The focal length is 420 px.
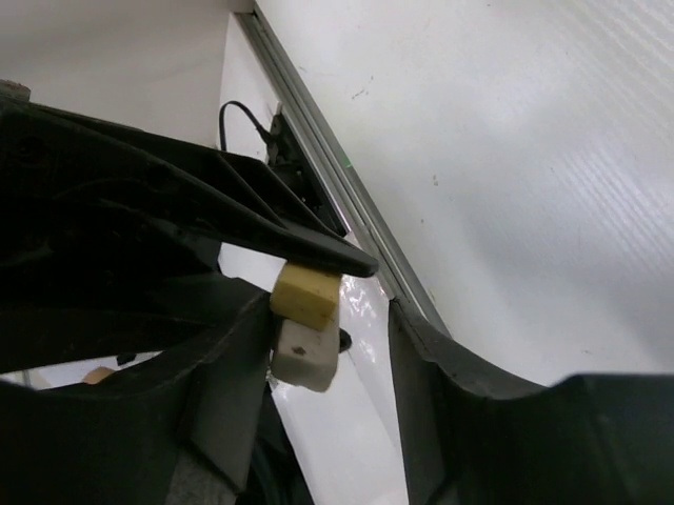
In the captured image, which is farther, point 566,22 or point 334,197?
point 334,197

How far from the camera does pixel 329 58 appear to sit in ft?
1.394

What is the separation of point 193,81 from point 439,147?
0.521 m

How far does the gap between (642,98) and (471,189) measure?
122 mm

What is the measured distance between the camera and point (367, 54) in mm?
372

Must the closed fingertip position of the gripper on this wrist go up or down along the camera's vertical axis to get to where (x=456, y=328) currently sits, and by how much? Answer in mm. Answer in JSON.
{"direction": "down", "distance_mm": 49}

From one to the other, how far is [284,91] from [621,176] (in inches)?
16.26

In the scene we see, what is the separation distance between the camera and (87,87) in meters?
0.609

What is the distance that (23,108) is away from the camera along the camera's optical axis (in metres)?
0.111

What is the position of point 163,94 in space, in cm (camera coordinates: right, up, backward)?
(-30.0, 25.6, -67.4)

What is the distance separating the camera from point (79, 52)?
0.560 metres

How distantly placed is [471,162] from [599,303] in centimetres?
12.6

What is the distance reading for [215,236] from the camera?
0.450 ft

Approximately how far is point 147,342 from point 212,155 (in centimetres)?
8.0

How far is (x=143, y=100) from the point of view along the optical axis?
66.8 cm

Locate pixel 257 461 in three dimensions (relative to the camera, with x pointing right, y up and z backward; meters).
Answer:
(-0.219, -0.523, -1.012)

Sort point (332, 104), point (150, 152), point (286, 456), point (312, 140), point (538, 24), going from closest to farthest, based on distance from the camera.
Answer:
point (150, 152)
point (538, 24)
point (332, 104)
point (312, 140)
point (286, 456)

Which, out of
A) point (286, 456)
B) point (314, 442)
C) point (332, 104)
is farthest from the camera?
point (286, 456)

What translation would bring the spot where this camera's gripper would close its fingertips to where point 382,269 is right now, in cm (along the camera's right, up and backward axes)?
(4.4, -0.2, -28.0)

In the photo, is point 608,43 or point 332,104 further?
point 332,104

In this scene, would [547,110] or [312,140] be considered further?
[312,140]

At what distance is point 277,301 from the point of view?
0.451 feet

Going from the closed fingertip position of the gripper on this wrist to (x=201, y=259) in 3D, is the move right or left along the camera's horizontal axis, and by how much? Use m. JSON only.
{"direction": "left", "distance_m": 0.046}

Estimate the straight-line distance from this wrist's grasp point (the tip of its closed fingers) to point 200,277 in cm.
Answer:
4.8

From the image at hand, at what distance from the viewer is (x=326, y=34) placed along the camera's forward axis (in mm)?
418

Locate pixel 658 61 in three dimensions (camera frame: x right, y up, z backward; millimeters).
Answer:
(147, 88, -192)
